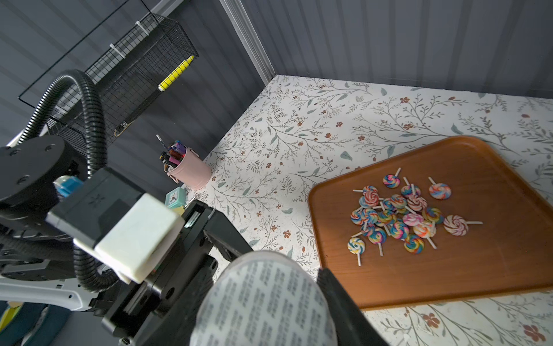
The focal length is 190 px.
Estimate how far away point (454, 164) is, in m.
0.325
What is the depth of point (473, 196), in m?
0.293
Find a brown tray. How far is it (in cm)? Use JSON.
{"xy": [498, 261], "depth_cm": 24.8}
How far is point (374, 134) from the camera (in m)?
0.431
